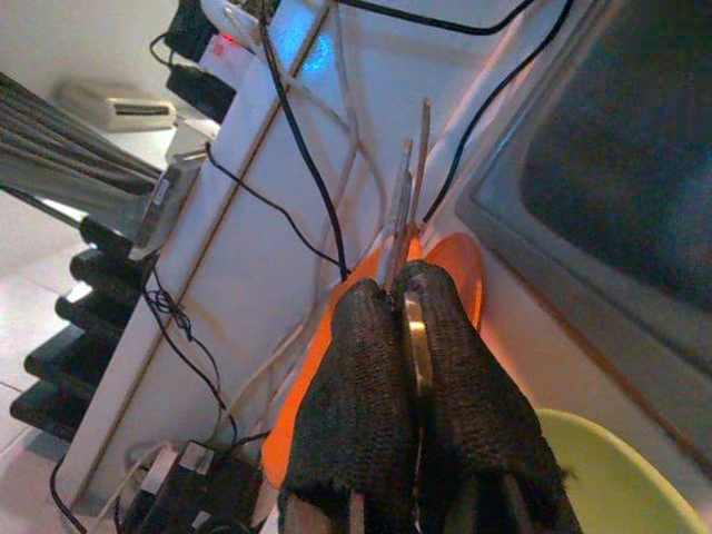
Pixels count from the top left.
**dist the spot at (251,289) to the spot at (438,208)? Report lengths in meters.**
about 0.233 m

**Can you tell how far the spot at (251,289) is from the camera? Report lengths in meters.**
about 0.527 m

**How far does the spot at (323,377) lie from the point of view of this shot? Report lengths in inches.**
about 2.8 in

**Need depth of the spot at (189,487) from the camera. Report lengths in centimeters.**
about 53.9 cm

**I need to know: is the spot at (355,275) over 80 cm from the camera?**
no

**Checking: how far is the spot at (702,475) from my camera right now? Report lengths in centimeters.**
about 12.7 cm

